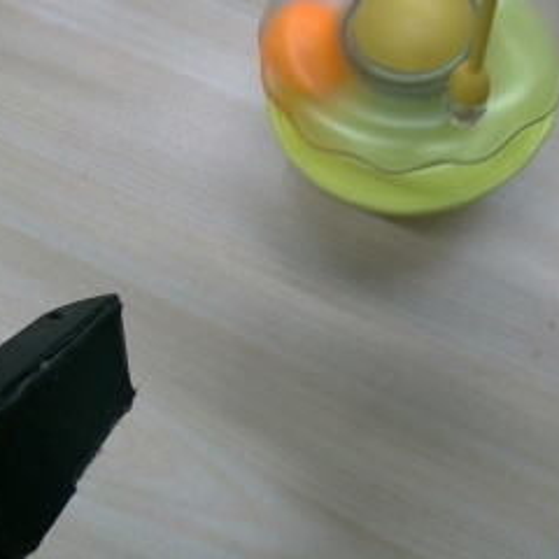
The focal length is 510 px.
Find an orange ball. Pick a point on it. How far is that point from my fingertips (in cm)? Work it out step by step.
Where the fingertips would meet: pixel (367, 308), depth: about 11.2 cm
Orange ball: pixel (301, 52), depth: about 13.5 cm
Forward = object depth - fingertip depth = 13.5 - 11.2 = 2.3 cm
Right of the fingertips: about -1.6 cm
Down from the fingertips: about -6.7 cm
Distance = sqrt(forward^2 + right^2 + down^2) = sqrt(2.3^2 + (-1.6)^2 + (-6.7)^2) = 7.3 cm
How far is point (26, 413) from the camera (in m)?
0.063
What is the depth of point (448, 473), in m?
0.159
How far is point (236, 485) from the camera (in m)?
0.160
